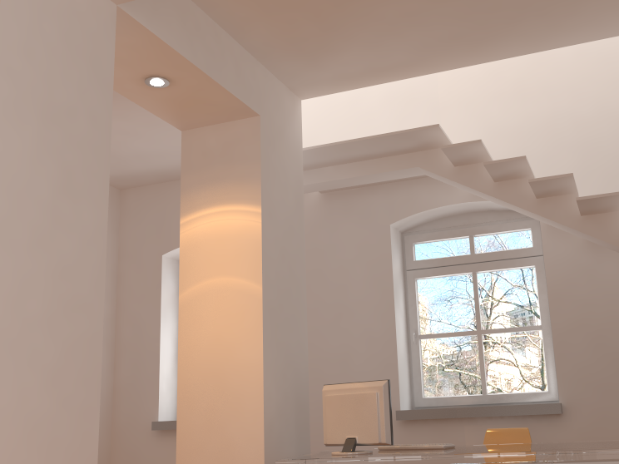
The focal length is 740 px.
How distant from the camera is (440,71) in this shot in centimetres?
535

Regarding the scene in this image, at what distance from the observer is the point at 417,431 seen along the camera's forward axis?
6.09 meters

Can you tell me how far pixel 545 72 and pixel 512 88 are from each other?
11.9 inches

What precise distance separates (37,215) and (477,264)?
4.34 metres

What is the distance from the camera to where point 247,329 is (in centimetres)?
477

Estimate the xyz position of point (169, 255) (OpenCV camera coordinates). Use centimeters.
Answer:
(-142, 24, 758)

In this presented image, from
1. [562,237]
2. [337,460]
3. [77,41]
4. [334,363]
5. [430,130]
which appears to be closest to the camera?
[77,41]

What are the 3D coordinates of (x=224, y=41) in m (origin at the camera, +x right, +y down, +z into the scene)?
(-0.54, -1.21, 4.73)

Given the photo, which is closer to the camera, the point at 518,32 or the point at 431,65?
the point at 518,32

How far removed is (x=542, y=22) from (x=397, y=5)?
100 cm

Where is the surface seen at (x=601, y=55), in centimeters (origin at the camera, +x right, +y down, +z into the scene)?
(247, -150, 613)

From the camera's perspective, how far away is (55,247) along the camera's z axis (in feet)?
10.2

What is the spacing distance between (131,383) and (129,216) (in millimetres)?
1714

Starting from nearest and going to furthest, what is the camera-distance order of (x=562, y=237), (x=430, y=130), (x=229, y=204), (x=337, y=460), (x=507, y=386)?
(x=337, y=460)
(x=229, y=204)
(x=430, y=130)
(x=562, y=237)
(x=507, y=386)

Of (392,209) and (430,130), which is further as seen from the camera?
(392,209)

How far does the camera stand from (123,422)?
7272mm

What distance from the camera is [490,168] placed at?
5266 mm

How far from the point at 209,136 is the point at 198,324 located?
132cm

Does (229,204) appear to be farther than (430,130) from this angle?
No

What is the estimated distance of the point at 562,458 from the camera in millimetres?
3704

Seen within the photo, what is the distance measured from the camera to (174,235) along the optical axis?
751 cm

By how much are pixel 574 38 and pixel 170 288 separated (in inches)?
180

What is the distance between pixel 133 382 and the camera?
7322 millimetres
